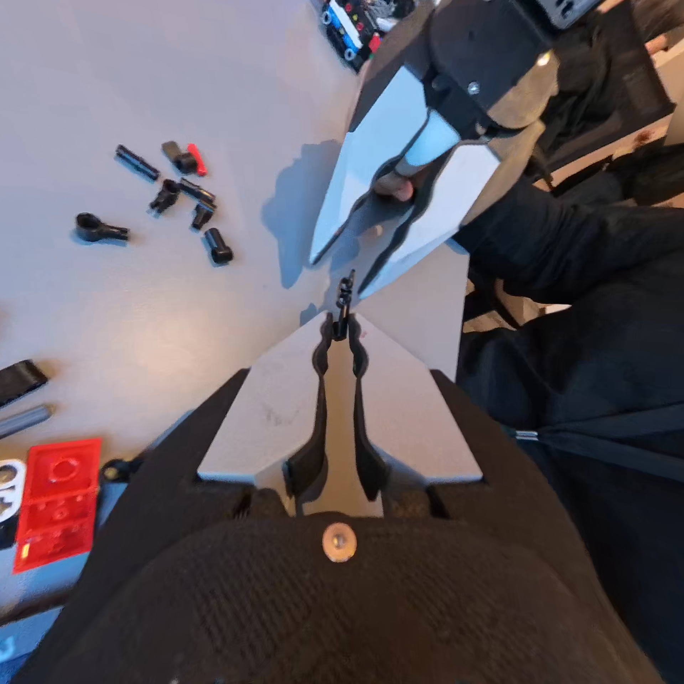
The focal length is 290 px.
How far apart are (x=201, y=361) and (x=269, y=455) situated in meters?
0.075

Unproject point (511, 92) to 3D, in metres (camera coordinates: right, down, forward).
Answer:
(0.085, -0.125, 0.144)

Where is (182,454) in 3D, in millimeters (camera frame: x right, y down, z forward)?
(-38, 27, 68)

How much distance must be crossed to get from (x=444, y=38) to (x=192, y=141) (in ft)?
0.436

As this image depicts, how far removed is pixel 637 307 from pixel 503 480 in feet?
0.970

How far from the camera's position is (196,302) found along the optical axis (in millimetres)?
130

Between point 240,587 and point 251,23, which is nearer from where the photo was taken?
point 240,587

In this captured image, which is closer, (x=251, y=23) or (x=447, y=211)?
(x=447, y=211)

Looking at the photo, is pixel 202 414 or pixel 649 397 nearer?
pixel 202 414

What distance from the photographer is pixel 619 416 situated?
0.221 m

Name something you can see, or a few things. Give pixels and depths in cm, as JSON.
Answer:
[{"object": "red plate", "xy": [59, 503], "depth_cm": 8.5}, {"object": "red pin", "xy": [200, 166], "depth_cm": 14.4}]

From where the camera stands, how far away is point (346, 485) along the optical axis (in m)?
0.157

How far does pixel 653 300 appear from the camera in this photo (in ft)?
0.807

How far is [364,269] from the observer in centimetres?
21.5

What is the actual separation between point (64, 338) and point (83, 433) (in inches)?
1.31

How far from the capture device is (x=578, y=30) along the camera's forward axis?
836 millimetres

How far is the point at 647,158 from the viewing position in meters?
2.240

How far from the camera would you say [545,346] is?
0.291 metres
